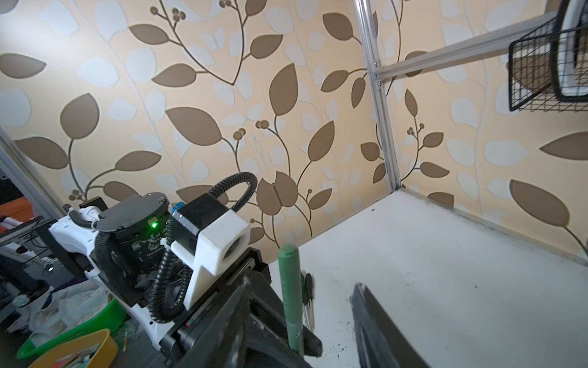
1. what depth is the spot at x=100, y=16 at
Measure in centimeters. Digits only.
49.4
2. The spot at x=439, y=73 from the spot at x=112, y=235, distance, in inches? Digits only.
27.8
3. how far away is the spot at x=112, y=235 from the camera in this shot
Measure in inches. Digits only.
7.1
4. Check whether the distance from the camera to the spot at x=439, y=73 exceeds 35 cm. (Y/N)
Y
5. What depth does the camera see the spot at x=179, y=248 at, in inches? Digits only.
6.0
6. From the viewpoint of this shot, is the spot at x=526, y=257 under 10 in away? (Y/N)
N
